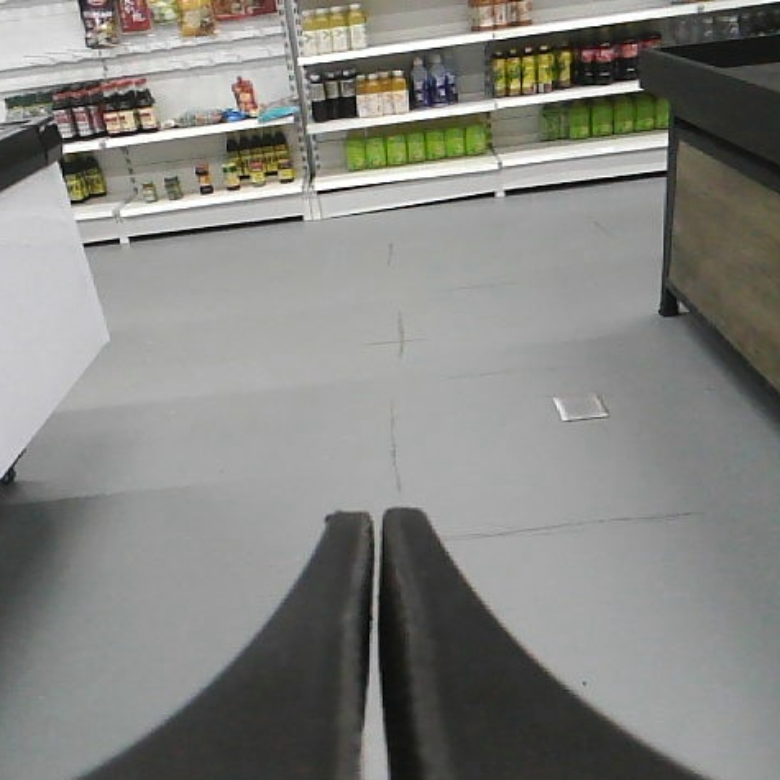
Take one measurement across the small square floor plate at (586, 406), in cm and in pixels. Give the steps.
Physical size ≈ 11.9 cm
Edge pixels: (556, 409), (605, 405)
Size in pixels = sqrt((605 - 556)^2 + (409 - 405)^2) = 49 px
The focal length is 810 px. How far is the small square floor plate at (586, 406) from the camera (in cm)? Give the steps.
Distance from the camera = focal length * physical size / size in pixels = 810 * 11.9 / 49 = 196.7 cm
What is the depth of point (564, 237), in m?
3.221
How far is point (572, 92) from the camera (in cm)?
376.8
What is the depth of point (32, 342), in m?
1.559
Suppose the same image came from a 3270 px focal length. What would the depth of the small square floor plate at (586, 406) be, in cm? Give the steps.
Distance from the camera = focal length * physical size / size in pixels = 3270 * 11.9 / 49 = 794.1 cm
